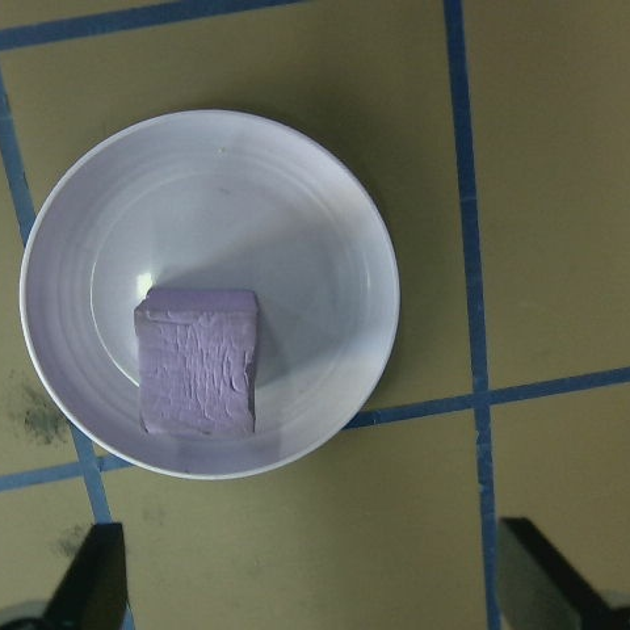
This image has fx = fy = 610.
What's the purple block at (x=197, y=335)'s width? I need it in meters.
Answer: 0.059 m
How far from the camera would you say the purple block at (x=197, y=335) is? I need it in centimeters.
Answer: 30.9 cm
